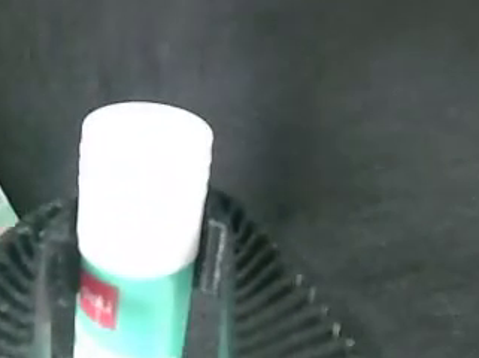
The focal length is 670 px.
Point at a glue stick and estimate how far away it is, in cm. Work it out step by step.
Pixel: (133, 236)
Endpoints: (79, 293), (189, 303)
Apparent span = √((189 − 79)² + (303 − 293)²) = 110 px
Physical span ≈ 2.1 cm
Depth = focal length × physical span / apparent span = 670 × 2.1 / 110 = 12.8 cm
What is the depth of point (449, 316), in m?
0.184
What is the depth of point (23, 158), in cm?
19.0
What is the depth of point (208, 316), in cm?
18.8
